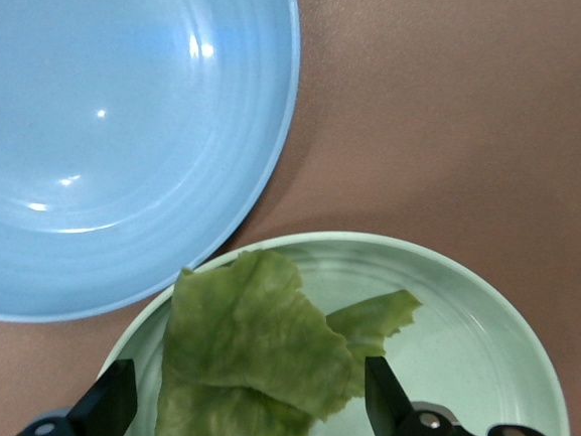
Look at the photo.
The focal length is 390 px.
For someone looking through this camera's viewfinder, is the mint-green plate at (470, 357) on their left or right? right
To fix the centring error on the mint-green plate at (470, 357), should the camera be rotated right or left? right
